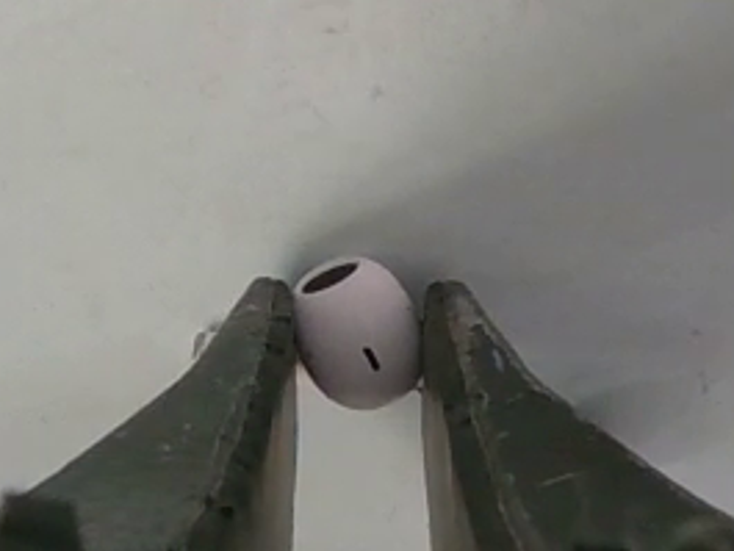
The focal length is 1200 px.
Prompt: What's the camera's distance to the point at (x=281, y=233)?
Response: 5.8 in, roughly.

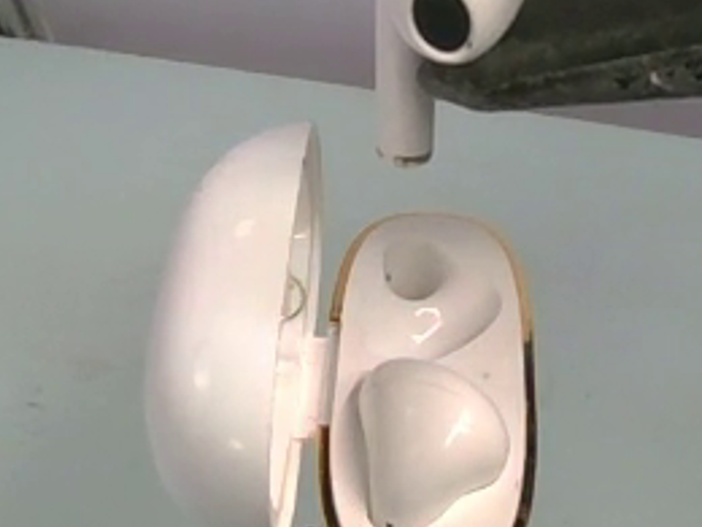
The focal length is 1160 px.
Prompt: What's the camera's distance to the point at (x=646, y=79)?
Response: 4.2 in, roughly.

